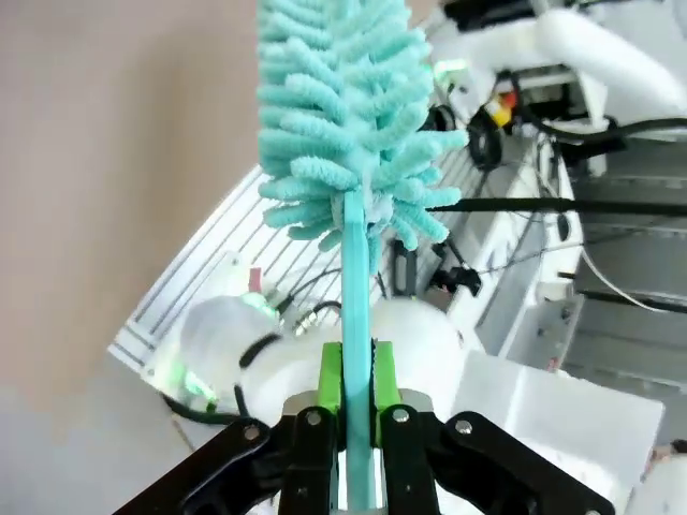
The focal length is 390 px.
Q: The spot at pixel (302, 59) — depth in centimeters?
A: Roughly 11.8 cm.
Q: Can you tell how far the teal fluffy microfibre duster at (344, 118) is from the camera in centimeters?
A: Roughly 12.5 cm.
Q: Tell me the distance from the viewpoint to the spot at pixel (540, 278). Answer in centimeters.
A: Roughly 107.1 cm.
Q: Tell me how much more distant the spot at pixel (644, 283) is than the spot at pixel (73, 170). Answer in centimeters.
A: Roughly 182.5 cm.
